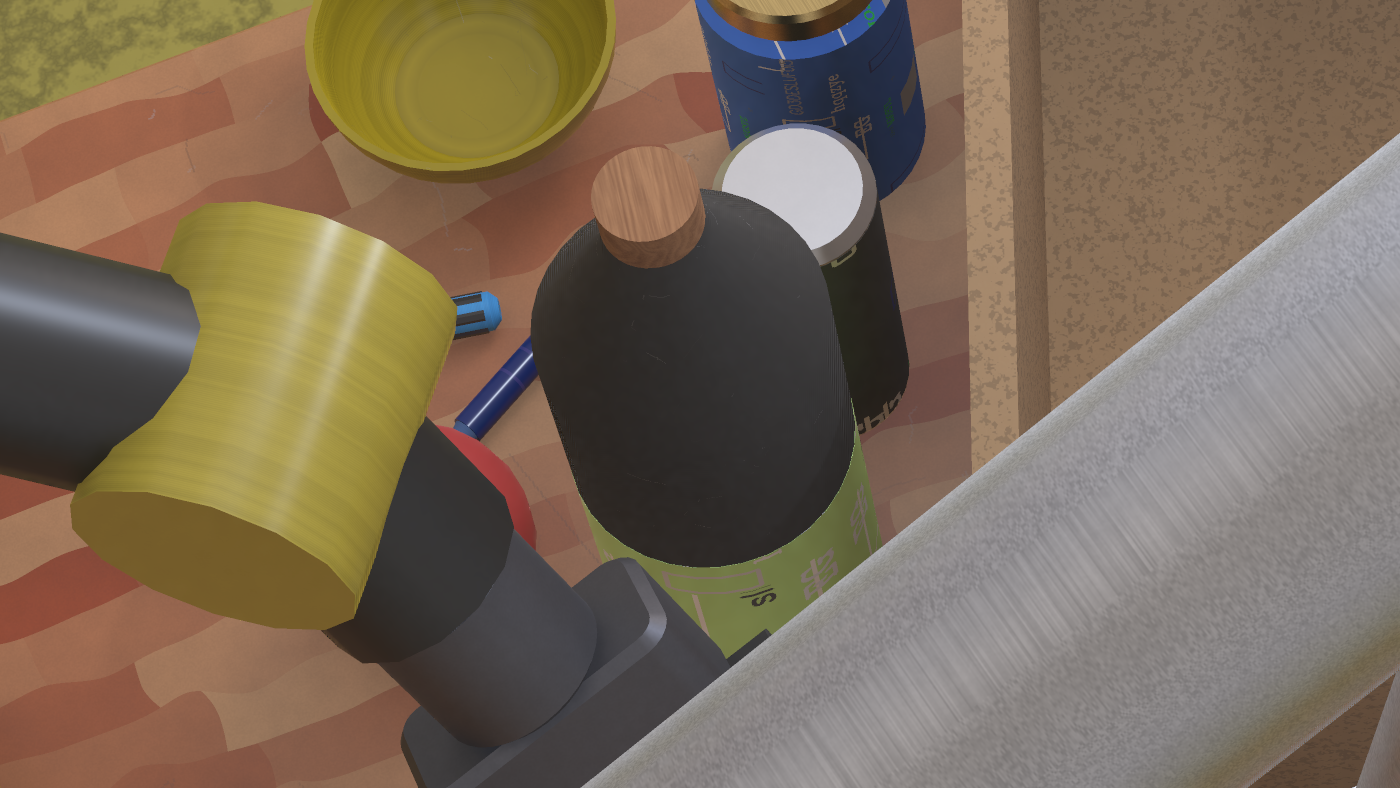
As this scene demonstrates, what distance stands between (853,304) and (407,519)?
33.2 centimetres

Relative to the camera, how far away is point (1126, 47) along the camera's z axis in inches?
67.18

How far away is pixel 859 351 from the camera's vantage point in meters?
1.601

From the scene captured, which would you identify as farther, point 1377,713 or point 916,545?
point 1377,713

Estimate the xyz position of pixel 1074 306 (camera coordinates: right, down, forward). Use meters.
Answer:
(0.127, -0.030, 1.665)

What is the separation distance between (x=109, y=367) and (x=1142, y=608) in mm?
396

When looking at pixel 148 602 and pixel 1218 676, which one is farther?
pixel 148 602

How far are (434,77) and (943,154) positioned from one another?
184mm

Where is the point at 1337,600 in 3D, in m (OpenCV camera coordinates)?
(0.120, 0.039, 0.917)

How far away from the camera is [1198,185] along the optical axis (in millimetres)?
1679

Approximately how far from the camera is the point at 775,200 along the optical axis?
154.7cm

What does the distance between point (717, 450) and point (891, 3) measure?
0.823ft

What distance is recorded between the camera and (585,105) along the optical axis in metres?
1.679

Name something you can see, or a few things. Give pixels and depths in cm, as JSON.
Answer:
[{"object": "bowl", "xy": [459, 79], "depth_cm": 173.2}]

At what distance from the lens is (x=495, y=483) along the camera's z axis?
159.7 cm

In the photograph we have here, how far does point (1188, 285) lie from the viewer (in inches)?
65.47

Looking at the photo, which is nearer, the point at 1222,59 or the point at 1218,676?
the point at 1218,676

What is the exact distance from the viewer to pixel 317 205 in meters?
1.721
